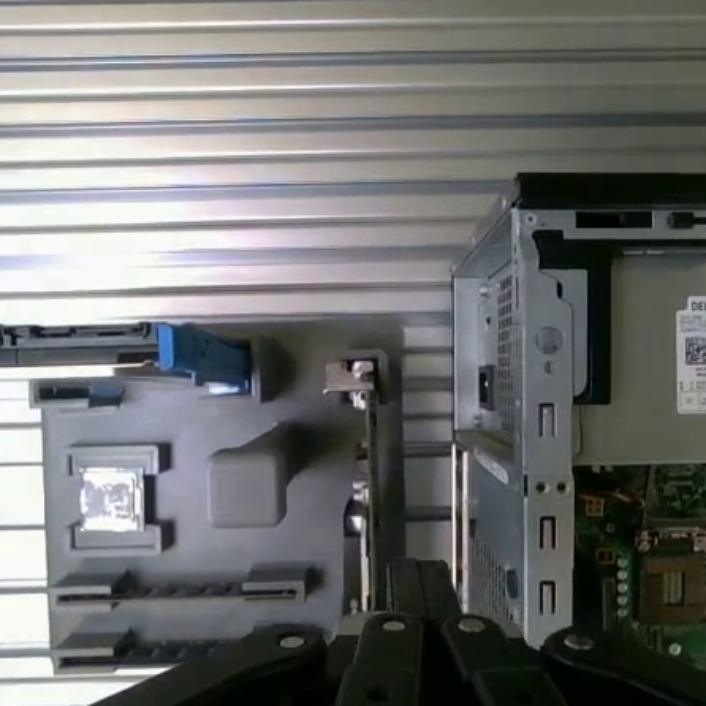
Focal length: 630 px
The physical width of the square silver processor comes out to 3.6 centimeters.
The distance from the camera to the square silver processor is 36.1 centimeters.
